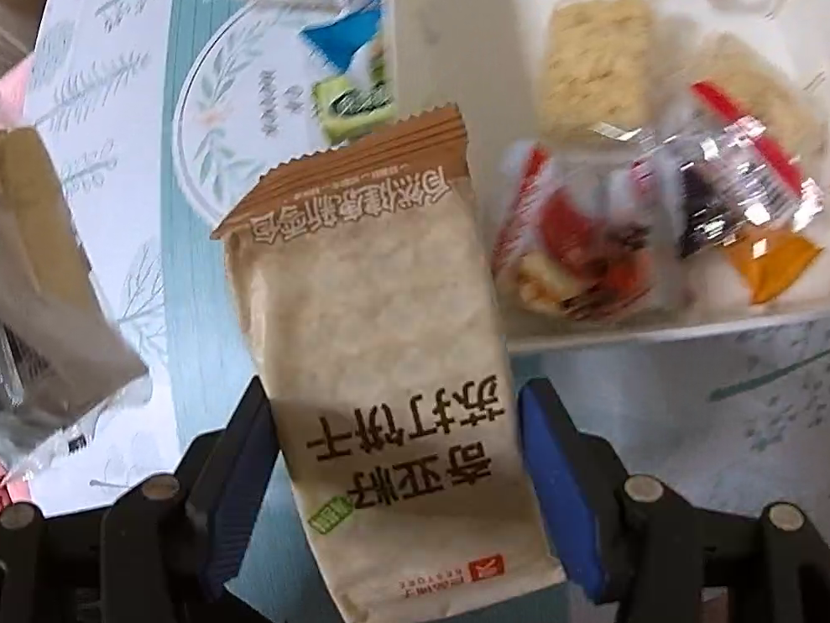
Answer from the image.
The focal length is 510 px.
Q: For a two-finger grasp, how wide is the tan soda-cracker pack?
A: 0.049 m
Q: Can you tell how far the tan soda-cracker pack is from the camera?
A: 0.100 m
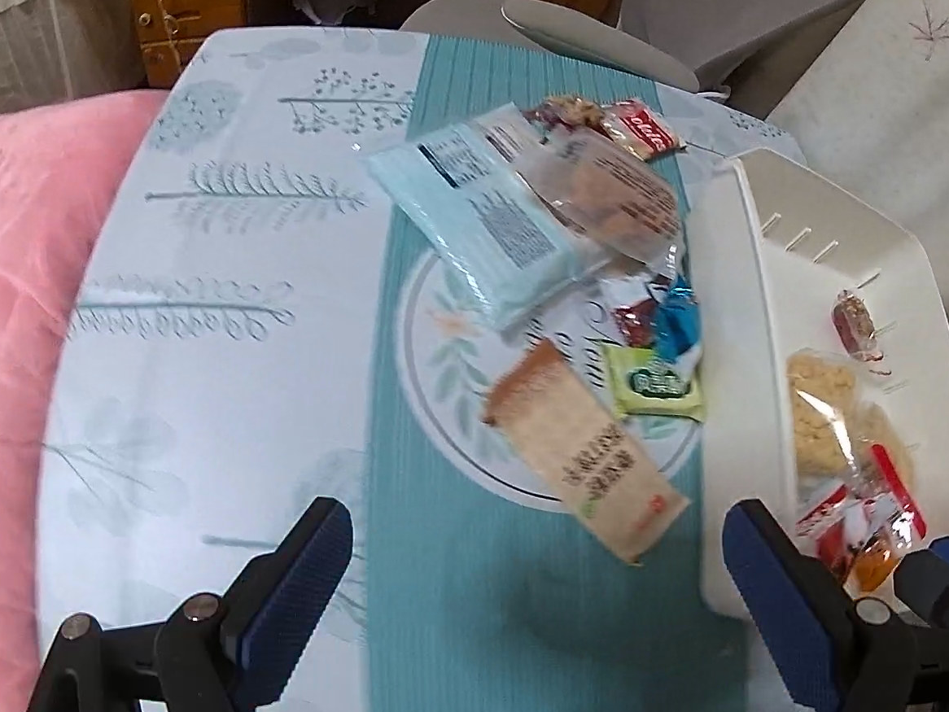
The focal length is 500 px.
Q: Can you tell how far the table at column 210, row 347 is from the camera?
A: 0.234 m
